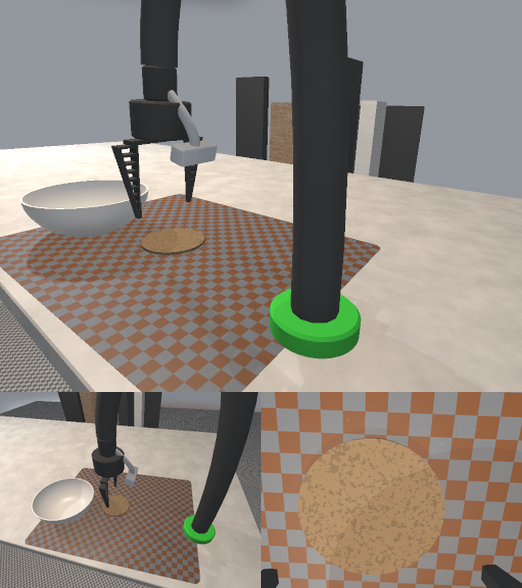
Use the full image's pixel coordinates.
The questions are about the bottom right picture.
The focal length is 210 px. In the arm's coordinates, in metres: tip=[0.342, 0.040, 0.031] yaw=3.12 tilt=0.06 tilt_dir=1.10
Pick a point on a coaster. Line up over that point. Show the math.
Coaster: at (371, 506)
Going straight down, the gripper lands at: (380, 522)
Offset right in the image: about -0.006 m
Offset up in the image: about 0.012 m
Image right, in the arm's axes = (cos(yaw), sin(yaw)) = (cos(3.12), sin(3.12)) = (-1.000, 0.022)
Image up, in the arm's axes = (-sin(yaw), cos(yaw)) = (-0.022, -1.000)
Move = offset right * image right + offset up * image up = -0.006 * (-1.000, 0.022) + 0.012 * (-0.022, -1.000) = (0.006, -0.012) m
Target = tip + move = (0.342, 0.040) + (0.006, -0.012) = (0.348, 0.028) m
Distance to move = sqrt(0.006^2 + (-0.012)^2) = 0.013 m
Already lined up (within 0.02 m)? 0.013 < 0.02, so yes
